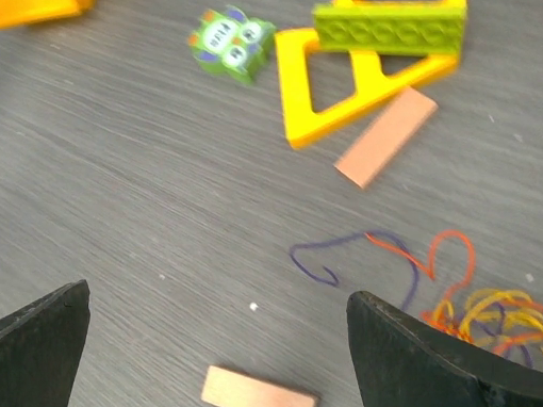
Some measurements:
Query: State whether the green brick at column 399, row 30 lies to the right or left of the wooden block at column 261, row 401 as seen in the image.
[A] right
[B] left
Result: A
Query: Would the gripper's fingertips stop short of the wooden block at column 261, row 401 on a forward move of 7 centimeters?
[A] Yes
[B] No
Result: B
